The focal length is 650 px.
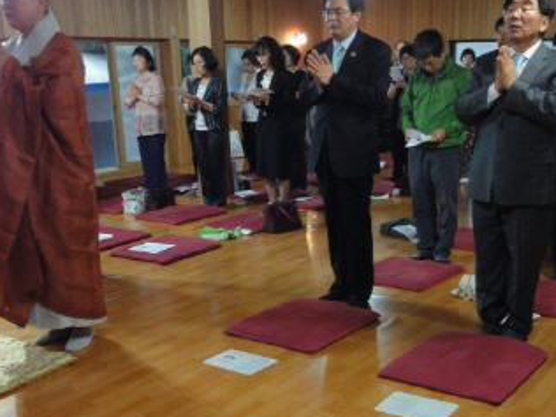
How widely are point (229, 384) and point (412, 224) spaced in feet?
8.65

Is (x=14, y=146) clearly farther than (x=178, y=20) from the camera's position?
No

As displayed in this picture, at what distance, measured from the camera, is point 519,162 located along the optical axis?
2.52 m

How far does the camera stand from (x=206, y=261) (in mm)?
4461

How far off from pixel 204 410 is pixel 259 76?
148 inches

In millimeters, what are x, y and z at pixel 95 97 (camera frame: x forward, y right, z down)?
(8523, -2281, -1401)

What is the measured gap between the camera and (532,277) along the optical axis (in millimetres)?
2658

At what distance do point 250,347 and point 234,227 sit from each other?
2427 mm

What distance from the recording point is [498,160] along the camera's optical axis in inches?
100

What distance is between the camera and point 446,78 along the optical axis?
3896 millimetres

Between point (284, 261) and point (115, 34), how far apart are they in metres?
4.87

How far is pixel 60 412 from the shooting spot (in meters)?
2.46

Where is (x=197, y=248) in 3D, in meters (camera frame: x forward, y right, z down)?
(4.65, -0.55, 0.28)

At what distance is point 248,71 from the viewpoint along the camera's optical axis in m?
6.52

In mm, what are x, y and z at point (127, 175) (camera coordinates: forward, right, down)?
(8513, -1888, -424)

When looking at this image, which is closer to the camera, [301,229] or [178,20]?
[301,229]

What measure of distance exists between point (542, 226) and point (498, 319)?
49cm

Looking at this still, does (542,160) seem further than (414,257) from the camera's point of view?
No

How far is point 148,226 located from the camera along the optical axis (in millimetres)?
5600

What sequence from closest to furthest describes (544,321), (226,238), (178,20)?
(544,321)
(226,238)
(178,20)

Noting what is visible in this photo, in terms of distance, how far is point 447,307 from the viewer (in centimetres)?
335

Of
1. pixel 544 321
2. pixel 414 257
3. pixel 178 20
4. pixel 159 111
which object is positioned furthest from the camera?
pixel 178 20

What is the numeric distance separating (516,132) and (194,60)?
390cm
